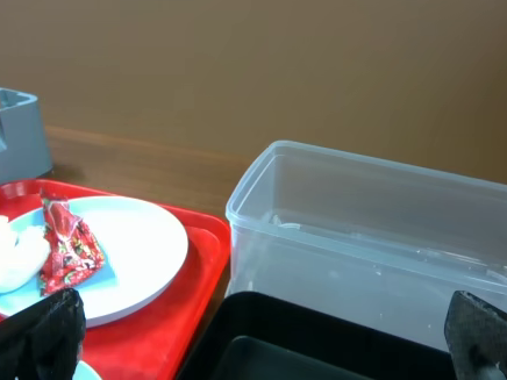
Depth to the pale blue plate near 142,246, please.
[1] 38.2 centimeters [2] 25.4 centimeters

[1] 38.2 centimeters

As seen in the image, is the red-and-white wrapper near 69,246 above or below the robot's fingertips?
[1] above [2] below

[1] above

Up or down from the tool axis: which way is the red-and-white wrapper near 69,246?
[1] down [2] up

[1] down

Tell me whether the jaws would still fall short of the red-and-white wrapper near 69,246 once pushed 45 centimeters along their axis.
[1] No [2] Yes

[1] No

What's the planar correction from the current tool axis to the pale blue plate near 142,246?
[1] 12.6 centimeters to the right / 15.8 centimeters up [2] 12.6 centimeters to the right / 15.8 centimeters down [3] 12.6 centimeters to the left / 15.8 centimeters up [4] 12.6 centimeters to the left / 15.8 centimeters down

[4] 12.6 centimeters to the left / 15.8 centimeters down

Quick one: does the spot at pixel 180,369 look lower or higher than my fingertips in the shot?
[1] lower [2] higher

[1] lower

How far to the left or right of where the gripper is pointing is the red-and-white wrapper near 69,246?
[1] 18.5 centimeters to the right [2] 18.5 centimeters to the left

[2] 18.5 centimeters to the left

